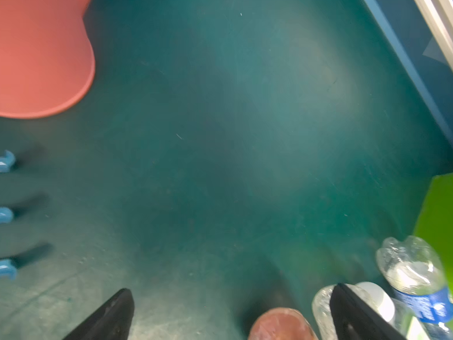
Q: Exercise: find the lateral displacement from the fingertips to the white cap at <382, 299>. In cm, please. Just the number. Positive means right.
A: +17
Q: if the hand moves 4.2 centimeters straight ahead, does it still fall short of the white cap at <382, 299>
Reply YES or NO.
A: YES
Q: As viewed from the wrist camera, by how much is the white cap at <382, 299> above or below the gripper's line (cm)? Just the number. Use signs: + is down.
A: +12
